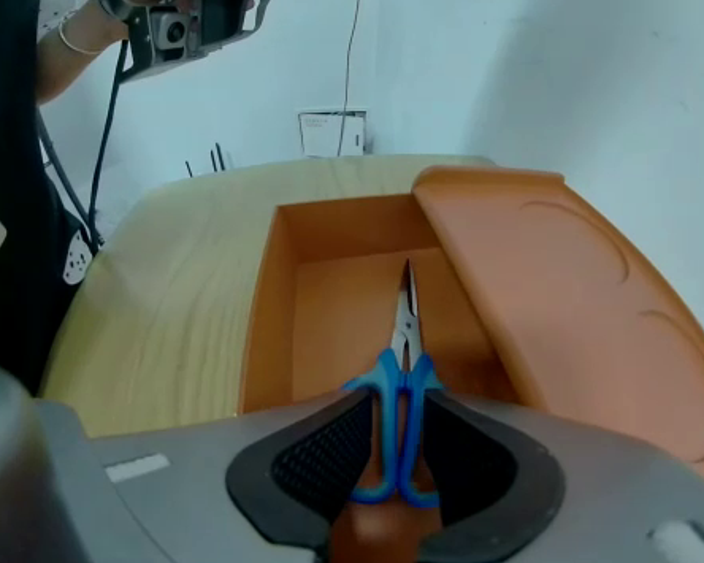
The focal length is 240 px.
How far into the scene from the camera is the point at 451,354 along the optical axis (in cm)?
14.0

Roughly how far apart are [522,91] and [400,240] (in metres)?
0.333

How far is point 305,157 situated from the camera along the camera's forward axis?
106.6 cm

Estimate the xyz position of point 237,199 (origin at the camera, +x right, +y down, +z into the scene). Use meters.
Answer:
(-0.147, -0.102, 0.286)

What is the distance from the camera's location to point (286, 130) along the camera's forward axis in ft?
3.163

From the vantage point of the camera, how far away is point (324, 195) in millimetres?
281

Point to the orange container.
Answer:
(262, 324)

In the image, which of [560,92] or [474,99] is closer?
[560,92]

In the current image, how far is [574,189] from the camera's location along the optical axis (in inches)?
8.10

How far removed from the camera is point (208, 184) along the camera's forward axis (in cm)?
31.9

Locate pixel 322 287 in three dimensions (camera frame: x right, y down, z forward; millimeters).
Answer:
(-22, 5, 181)

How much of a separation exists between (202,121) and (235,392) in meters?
1.189

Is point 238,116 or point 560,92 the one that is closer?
point 560,92

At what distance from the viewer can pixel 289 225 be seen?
0.169 metres

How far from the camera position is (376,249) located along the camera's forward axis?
7.54 inches

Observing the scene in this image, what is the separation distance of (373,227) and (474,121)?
403 millimetres

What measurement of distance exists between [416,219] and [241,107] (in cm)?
109.3

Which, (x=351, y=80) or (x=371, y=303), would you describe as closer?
(x=371, y=303)
